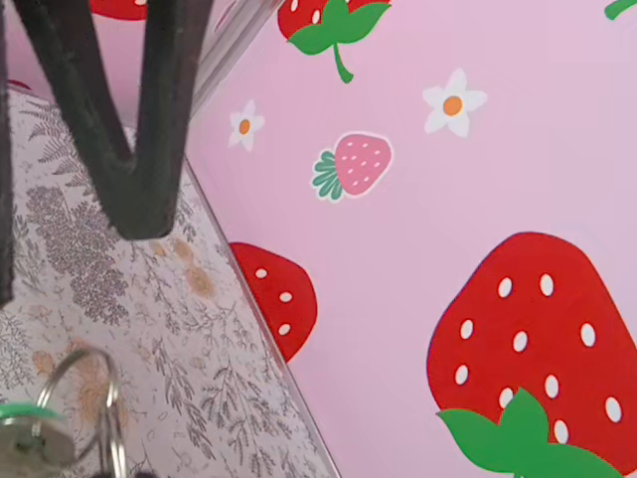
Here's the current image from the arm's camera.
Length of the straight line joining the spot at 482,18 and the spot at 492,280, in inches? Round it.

Roughly 9 in.

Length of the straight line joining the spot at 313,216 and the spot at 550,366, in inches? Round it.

Roughly 10 in.

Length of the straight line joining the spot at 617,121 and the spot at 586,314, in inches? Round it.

Roughly 6 in.

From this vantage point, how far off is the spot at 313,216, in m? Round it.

I'd estimate 0.78 m.

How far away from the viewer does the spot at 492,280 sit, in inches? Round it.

It's about 26 in away.

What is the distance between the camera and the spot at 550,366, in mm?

It's 623 mm away.

